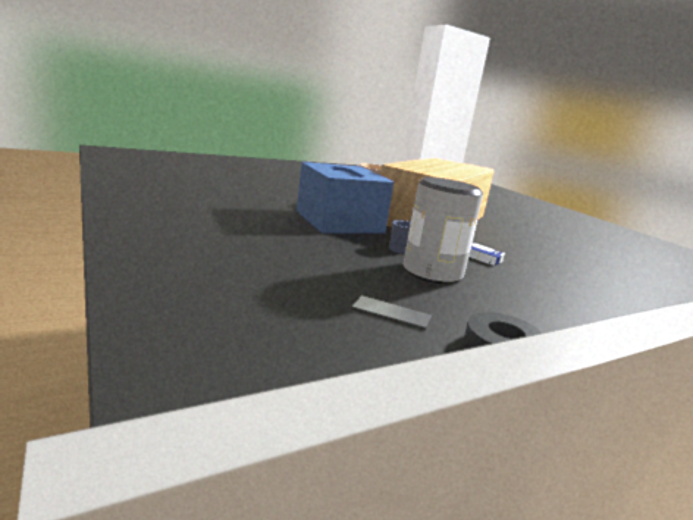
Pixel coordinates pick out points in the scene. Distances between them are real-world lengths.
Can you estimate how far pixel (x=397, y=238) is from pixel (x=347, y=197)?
9.6 cm.
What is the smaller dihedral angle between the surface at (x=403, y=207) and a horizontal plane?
90°.
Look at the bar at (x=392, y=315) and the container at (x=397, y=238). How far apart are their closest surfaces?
16.7 cm.
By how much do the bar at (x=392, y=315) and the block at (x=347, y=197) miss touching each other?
20.9 cm.
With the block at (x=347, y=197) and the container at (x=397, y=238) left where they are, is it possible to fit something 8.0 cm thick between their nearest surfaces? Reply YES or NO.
NO.
